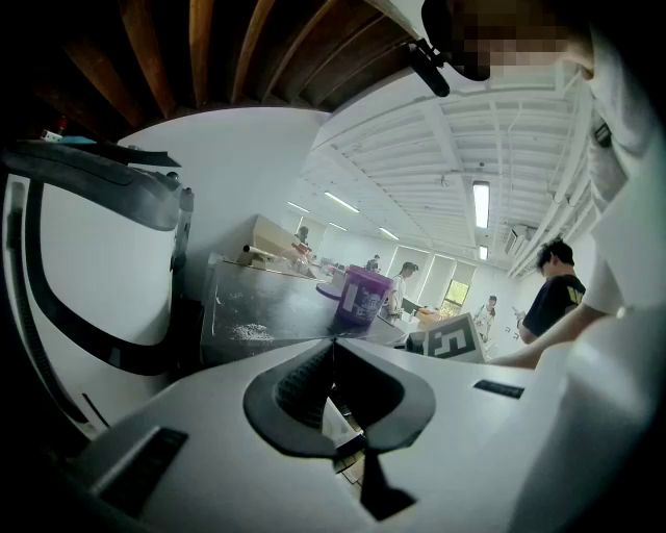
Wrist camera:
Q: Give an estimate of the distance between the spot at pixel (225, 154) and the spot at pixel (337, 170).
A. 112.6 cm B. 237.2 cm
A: B
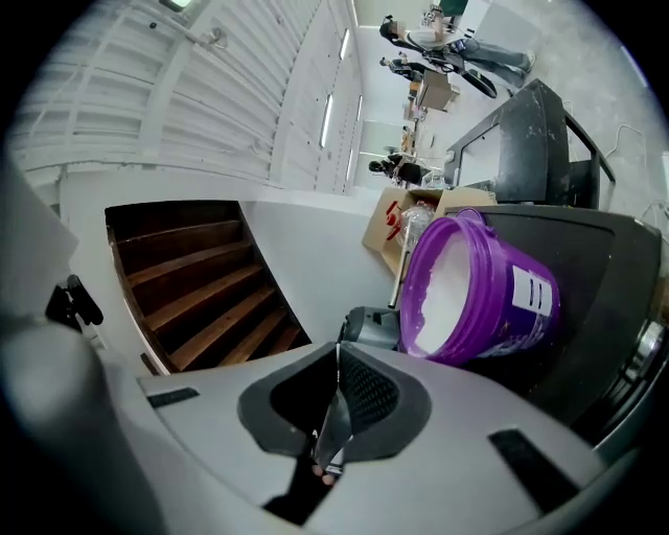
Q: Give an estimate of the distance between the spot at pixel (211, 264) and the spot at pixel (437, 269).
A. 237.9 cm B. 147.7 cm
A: B
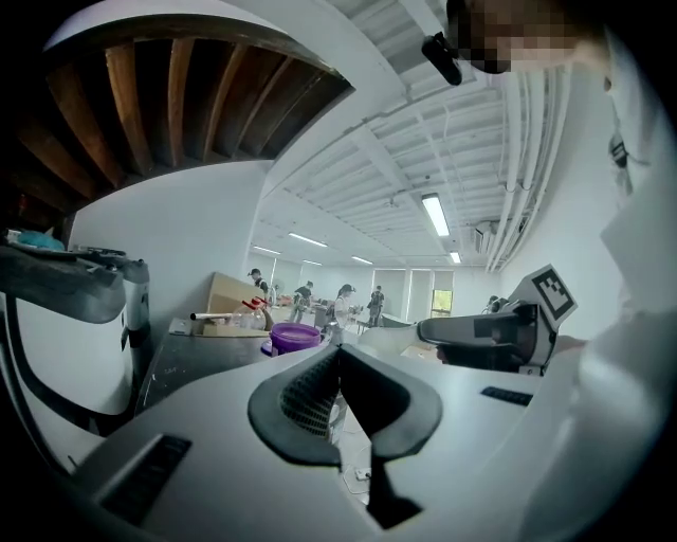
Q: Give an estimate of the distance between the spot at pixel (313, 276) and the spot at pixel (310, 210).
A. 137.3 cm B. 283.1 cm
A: B
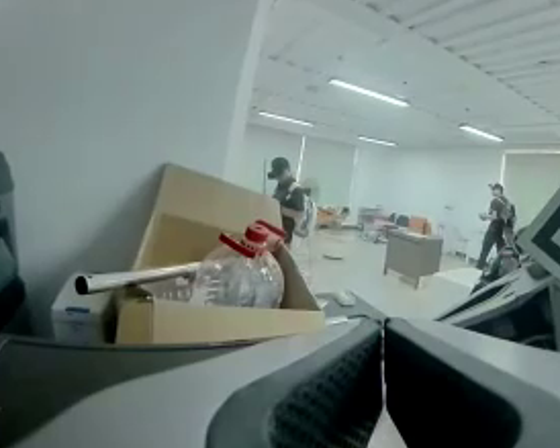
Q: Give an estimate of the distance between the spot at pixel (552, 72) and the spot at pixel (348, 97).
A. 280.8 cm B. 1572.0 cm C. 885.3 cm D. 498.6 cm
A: A
